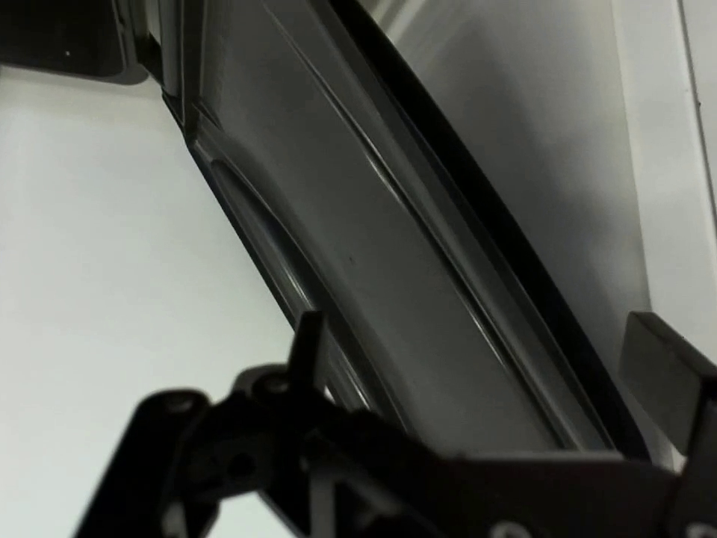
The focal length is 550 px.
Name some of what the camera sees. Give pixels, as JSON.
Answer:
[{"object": "lid", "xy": [402, 246]}]

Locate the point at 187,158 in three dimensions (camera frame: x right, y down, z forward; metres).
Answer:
(-0.259, -0.167, 0.838)

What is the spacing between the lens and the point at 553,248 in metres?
0.488

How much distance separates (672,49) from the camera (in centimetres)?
35.5

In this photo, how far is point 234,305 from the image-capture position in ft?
2.697

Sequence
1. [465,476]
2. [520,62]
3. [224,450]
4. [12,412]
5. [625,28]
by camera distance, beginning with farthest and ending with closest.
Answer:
[12,412] > [520,62] > [625,28] > [224,450] > [465,476]

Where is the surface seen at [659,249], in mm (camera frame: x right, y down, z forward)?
(208, -13, 375)

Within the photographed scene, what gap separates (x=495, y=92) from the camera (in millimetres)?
561

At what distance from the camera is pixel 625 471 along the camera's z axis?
0.092 metres

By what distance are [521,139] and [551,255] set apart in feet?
0.389

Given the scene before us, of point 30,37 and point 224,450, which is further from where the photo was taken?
point 30,37

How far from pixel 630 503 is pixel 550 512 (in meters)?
0.013

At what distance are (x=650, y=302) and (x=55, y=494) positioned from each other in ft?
2.445

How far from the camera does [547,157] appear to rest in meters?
0.492

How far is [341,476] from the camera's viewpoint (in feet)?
0.293

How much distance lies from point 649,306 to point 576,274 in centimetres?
7.9

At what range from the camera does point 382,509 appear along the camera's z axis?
0.264ft

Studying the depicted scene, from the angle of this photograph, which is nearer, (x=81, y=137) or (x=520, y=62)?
(x=520, y=62)
